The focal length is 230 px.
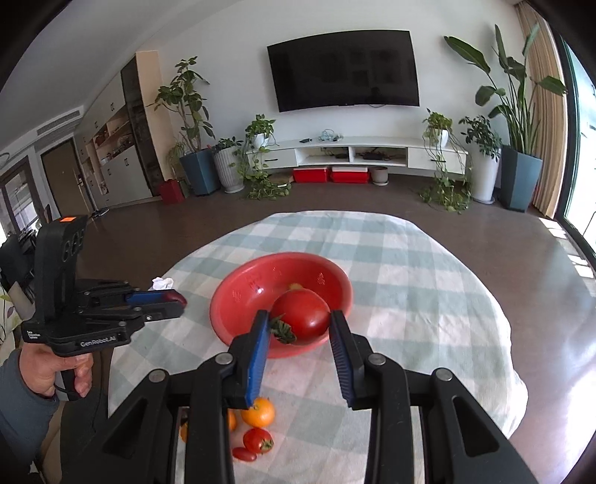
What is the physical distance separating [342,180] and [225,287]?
196.4cm

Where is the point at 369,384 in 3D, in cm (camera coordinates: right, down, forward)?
(2.5, 4.5, 7.0)

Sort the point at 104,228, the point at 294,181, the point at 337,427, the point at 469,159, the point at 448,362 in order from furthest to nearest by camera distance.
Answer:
the point at 104,228
the point at 294,181
the point at 469,159
the point at 448,362
the point at 337,427

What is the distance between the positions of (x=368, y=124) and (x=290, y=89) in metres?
0.82

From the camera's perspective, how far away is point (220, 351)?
0.30 metres

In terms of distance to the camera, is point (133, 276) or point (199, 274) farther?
point (133, 276)

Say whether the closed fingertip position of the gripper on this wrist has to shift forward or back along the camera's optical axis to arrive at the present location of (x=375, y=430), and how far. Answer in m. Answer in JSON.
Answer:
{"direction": "back", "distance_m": 0.079}

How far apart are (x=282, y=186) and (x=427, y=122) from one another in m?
1.52

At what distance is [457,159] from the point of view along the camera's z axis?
1.38 meters

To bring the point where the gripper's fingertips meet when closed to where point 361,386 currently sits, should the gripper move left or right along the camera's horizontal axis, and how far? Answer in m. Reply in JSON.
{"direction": "right", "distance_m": 0.021}

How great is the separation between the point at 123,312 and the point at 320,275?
27.9cm

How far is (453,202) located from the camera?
145.3 centimetres

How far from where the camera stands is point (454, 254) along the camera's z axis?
3.591ft

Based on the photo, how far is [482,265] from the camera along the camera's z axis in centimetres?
98.0

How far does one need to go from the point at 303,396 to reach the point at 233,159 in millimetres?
2334

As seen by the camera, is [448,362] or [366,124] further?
[366,124]

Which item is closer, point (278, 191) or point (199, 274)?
point (199, 274)

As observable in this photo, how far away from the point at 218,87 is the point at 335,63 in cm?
130.9

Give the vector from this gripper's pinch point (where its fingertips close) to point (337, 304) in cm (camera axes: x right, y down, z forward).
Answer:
(5.1, 2.5, 17.1)

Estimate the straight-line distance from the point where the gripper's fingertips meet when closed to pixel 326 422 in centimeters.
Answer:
16.9

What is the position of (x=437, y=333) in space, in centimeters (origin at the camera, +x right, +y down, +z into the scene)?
(19.7, 10.6, 26.9)

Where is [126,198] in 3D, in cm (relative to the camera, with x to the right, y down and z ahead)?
(-312.7, -109.4, 319.7)

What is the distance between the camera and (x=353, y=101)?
5.458ft

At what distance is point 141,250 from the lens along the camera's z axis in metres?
1.75

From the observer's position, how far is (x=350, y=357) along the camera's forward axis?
8.2cm

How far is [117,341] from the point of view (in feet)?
0.42

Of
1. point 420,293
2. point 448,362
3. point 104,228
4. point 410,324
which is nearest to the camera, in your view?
point 448,362
